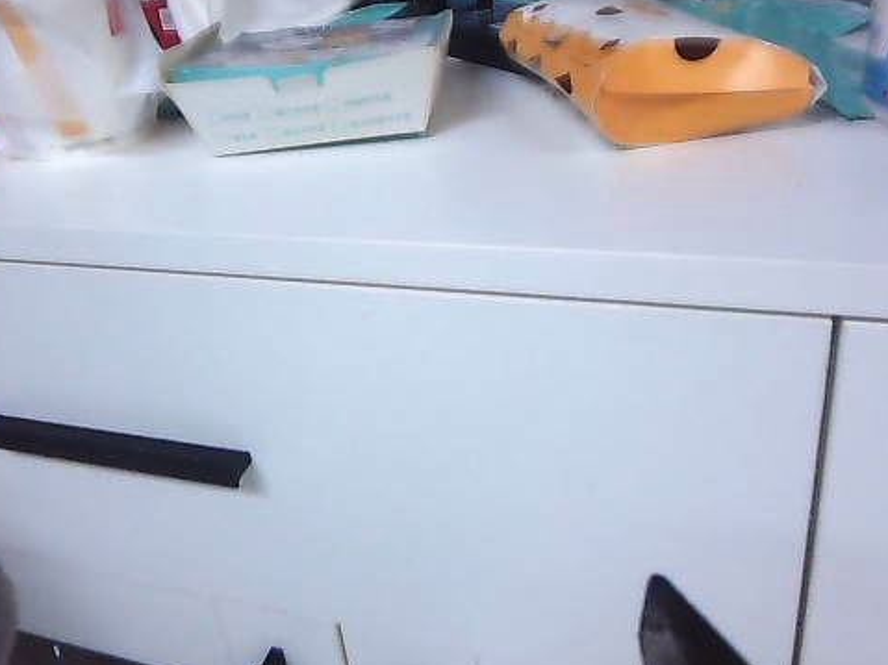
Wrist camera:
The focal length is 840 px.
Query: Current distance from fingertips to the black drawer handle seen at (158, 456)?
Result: approx. 30.5 centimeters
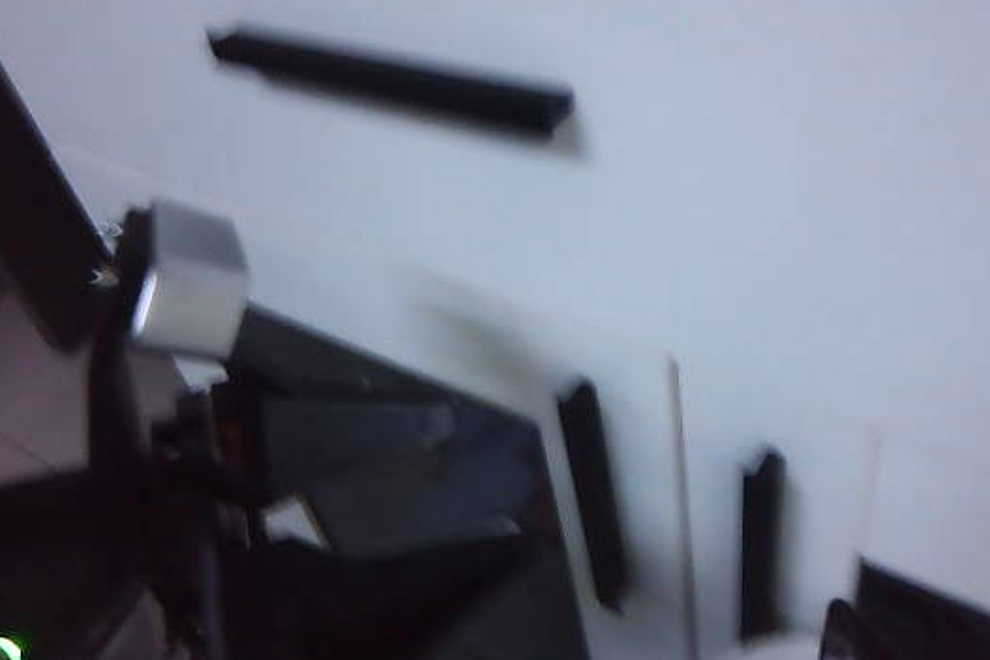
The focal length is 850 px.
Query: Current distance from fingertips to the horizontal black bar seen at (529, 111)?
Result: approx. 16.4 centimeters
